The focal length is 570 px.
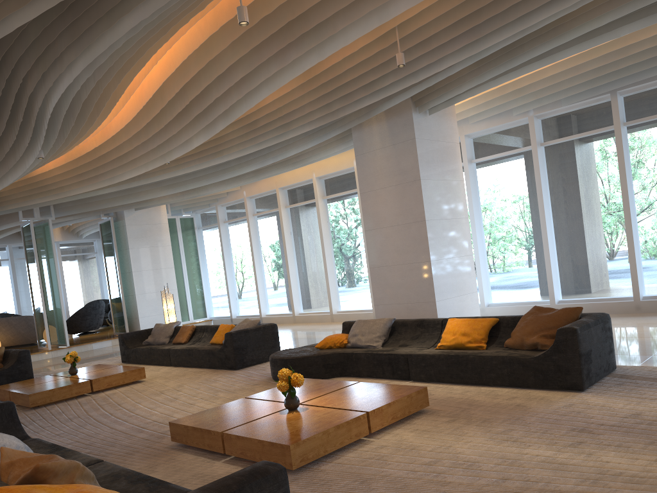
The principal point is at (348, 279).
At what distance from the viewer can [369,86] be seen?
756cm

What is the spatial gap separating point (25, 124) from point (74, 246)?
1512 cm

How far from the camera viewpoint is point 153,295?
51.1 feet

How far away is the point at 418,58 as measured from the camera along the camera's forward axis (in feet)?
22.3

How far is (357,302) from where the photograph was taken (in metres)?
13.4

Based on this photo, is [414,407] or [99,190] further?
[99,190]

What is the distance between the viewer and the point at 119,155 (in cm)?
996

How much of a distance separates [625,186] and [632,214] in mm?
469

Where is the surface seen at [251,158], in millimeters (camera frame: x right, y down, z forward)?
(-1908, -2397, 11263)

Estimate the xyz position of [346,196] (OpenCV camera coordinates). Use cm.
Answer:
(-3, -193, 1328)

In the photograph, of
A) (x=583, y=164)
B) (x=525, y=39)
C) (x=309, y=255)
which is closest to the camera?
(x=525, y=39)

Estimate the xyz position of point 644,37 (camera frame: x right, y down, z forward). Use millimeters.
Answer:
(3937, -3212, 7560)

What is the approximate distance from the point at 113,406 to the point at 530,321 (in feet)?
16.4

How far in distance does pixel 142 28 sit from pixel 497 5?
342 cm

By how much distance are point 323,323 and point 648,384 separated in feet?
31.1

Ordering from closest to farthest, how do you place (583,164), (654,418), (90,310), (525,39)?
1. (654,418)
2. (525,39)
3. (583,164)
4. (90,310)

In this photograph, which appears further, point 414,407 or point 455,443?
point 414,407

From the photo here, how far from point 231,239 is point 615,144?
10.7 m

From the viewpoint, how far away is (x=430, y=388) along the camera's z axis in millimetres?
5815

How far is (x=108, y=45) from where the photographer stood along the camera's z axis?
490 cm

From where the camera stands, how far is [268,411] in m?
4.84

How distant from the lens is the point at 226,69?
6.85 m

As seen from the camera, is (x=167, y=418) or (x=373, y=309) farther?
(x=373, y=309)
